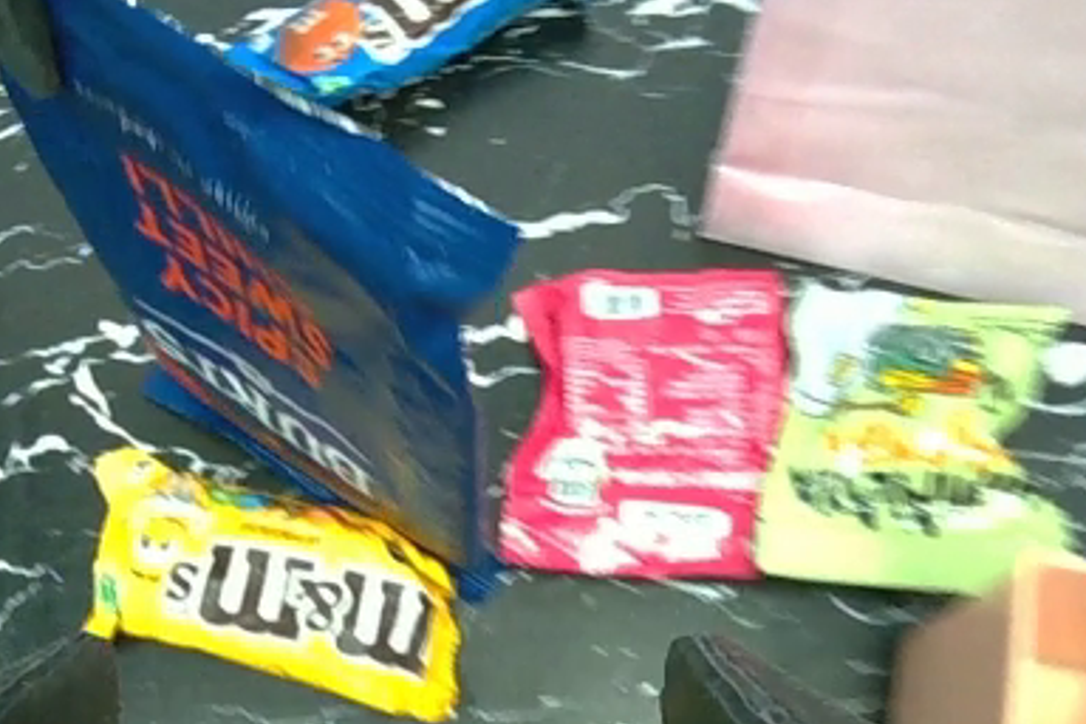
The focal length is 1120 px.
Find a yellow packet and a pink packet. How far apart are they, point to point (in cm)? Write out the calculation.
Yellow packet: pixel (315, 595), depth ~ 32.4 cm
Pink packet: pixel (634, 476), depth ~ 34.0 cm
Difference in the image plane ~ 10.2 cm
Depth difference = 34.0 - 32.4 = 1.6 cm
Total distance = sqrt(difference in the image plane**2 + depth difference**2) = sqrt(10.2**2 + 1.6**2) = 10.3 cm
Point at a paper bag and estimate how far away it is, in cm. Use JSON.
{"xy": [1050, 66], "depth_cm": 25.9}
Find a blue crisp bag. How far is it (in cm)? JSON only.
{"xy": [301, 275], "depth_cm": 21.0}
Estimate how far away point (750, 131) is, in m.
0.316
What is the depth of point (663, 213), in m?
0.376
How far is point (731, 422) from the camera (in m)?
0.343
